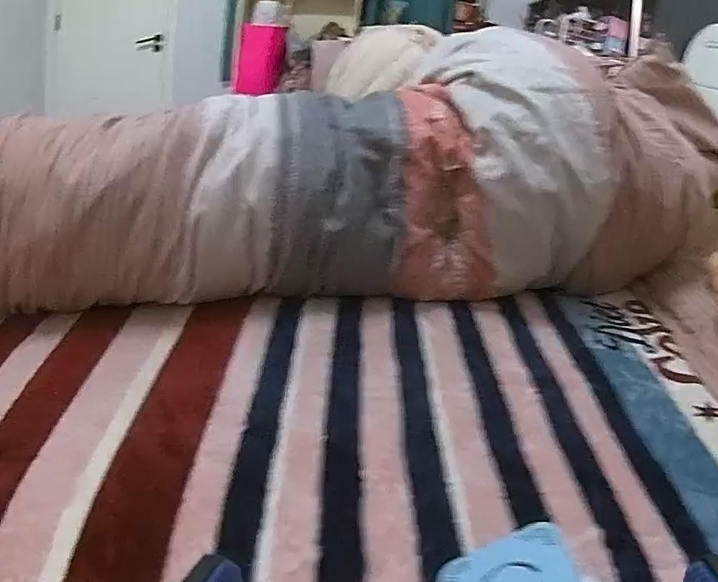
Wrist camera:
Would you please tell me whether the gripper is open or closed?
It appears to be open

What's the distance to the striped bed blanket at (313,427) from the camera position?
43.0 centimeters.

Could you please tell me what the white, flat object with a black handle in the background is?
A door

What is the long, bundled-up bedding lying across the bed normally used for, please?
Keeping warm in bed

